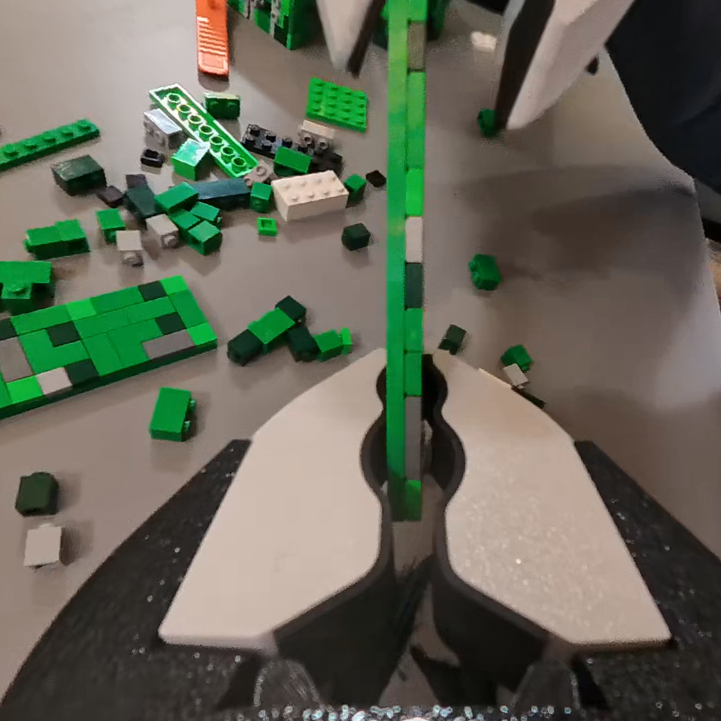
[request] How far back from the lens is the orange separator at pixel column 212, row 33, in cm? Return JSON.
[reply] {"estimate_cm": 30}
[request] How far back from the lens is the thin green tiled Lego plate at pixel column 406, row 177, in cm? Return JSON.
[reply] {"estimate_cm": 9}
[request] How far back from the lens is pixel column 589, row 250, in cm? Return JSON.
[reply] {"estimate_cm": 29}
